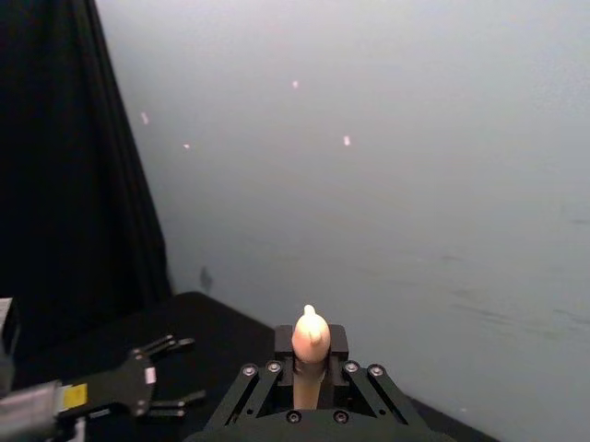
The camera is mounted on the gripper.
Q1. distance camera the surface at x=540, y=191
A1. 0.329 m.

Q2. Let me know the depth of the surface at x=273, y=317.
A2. 0.715 m.

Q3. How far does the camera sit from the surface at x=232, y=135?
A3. 0.646 m.

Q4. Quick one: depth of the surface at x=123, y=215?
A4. 0.957 m.

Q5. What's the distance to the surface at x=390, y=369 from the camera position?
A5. 0.526 m.

